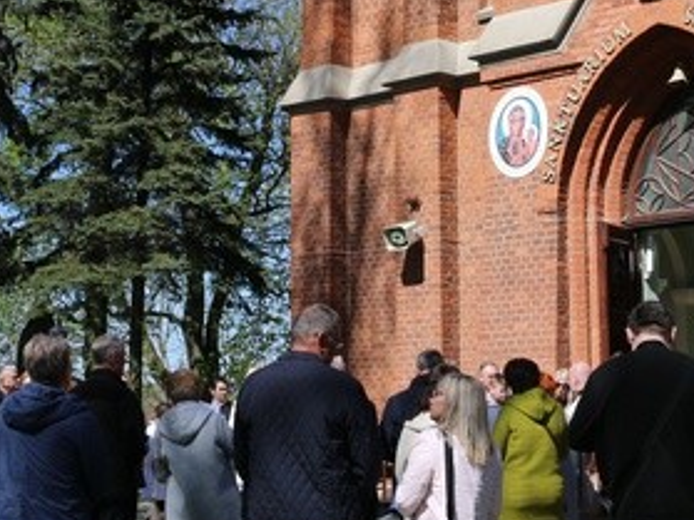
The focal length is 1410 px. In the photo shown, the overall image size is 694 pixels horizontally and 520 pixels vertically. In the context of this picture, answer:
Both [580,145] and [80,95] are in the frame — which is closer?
[580,145]

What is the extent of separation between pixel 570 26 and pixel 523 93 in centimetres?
104

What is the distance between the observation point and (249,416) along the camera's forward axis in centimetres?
622

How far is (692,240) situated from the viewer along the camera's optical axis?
18417 mm

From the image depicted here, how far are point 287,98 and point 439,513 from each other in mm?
12377

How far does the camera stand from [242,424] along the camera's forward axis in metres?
6.26

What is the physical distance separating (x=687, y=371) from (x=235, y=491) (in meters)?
3.52

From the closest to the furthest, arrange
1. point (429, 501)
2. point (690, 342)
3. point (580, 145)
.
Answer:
1. point (429, 501)
2. point (580, 145)
3. point (690, 342)

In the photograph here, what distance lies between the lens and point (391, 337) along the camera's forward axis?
56.1 ft

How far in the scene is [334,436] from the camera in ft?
20.0

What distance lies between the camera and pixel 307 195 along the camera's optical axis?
59.2 feet

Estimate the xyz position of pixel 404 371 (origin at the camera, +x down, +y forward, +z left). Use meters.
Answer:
(1.32, 16.88, -0.69)

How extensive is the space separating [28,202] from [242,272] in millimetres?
3641

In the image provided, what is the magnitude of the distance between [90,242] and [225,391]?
27.0ft

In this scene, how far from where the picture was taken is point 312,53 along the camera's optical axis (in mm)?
18213

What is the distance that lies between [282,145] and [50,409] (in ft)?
91.2

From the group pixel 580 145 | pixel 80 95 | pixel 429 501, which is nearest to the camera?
pixel 429 501

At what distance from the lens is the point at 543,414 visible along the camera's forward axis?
7752mm

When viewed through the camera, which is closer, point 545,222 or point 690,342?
point 545,222

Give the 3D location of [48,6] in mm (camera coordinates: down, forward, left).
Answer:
(-4379, 24403, 5123)

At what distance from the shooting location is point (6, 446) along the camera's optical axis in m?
6.38

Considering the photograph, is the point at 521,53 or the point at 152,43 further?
the point at 152,43

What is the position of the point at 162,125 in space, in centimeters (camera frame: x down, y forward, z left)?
(-220, 2308, 298)
